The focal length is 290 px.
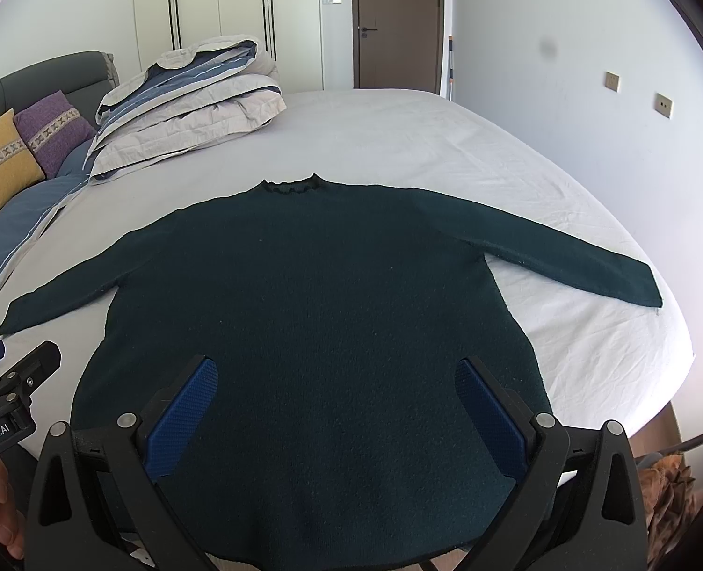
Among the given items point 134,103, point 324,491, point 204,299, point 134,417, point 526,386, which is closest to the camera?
point 134,417

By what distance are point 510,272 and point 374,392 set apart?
9.76 inches

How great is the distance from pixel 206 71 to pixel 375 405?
38.52 inches

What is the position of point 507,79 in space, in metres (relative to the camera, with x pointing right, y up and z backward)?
(1.153, 1.454, -1.448)

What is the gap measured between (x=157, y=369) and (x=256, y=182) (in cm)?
40.7

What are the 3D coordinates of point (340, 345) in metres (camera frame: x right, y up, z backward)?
(-0.010, -0.054, -0.253)

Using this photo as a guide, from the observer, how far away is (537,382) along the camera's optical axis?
0.710 feet

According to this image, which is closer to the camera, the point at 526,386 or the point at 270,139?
the point at 526,386

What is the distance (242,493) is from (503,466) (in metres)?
0.177

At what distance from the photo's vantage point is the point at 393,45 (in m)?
2.094

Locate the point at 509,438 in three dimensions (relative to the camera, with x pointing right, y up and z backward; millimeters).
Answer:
(47, -45, -67)

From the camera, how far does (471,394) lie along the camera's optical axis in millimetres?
97

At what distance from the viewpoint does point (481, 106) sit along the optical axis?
186.5 cm

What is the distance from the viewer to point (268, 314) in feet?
0.912

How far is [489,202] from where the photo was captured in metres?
0.467

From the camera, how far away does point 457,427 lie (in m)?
0.196

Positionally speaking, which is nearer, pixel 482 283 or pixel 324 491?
pixel 324 491

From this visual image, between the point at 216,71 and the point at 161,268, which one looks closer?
the point at 161,268

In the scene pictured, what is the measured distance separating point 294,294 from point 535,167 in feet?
2.279

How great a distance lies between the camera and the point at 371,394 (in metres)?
0.220

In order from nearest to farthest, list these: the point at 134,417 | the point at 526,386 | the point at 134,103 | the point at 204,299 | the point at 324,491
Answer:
the point at 134,417, the point at 324,491, the point at 526,386, the point at 204,299, the point at 134,103

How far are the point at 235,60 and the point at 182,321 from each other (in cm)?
84.4

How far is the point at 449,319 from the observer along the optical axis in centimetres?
27.4
